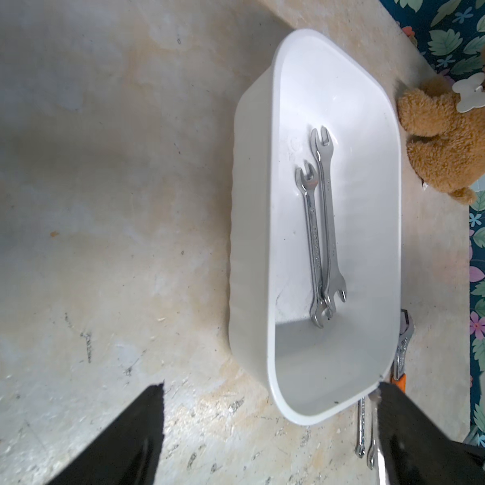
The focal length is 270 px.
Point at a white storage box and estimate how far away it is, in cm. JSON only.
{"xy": [317, 367], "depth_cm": 23.2}
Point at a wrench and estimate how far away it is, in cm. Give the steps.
Pixel: (306, 180)
Endpoints: (305, 162), (320, 327)
Size in the image = sqrt((320 - 305)^2 + (327 - 162)^2) = 166 px
Real size: about 15.1 cm
Distance from the camera = focal length * real size / size in the image = 270 * 15.1 / 166 = 24.6 cm
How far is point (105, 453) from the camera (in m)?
0.064
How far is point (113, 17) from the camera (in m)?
0.161
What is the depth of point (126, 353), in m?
0.162
